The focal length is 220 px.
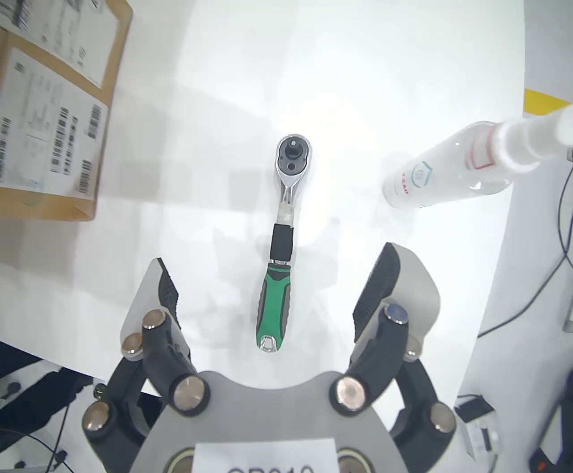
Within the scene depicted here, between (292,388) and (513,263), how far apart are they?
1.12m

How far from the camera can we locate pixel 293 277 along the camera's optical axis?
0.719ft

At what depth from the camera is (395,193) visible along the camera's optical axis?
0.19 meters

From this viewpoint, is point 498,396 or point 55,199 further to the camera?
point 498,396

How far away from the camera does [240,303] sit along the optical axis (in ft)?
0.74

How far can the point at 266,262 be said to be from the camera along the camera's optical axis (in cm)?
22.1

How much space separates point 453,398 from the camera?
214 millimetres

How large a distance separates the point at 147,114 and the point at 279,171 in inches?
6.13

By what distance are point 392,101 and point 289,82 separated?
10.1cm

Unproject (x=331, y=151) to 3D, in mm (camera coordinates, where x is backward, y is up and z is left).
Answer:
(-207, 80, -47)

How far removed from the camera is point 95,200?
0.23 meters

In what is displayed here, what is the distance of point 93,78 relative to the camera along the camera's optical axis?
0.649 feet

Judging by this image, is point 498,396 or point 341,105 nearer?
point 341,105

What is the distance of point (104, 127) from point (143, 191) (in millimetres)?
85

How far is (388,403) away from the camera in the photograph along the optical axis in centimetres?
21.8

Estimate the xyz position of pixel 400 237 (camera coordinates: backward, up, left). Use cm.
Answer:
(-20.8, -0.3, -11.4)

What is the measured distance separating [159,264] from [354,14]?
27.8cm

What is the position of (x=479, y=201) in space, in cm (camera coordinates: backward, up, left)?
(-19.9, 3.3, -18.9)

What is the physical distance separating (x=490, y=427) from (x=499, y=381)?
173mm

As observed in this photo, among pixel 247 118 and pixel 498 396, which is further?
pixel 498 396

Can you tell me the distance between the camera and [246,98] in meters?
0.21
